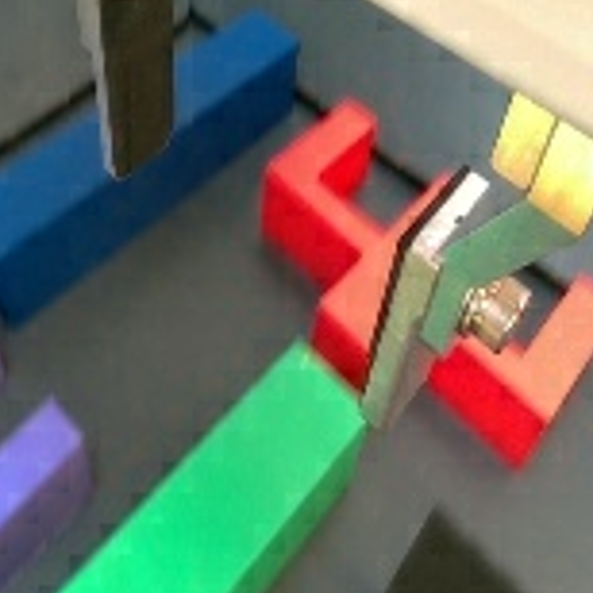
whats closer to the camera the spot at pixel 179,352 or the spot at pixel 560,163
the spot at pixel 560,163
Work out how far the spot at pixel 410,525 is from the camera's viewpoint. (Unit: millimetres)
about 248 mm
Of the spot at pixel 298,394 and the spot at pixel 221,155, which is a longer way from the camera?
the spot at pixel 221,155
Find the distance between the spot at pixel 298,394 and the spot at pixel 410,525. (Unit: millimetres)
about 65 mm
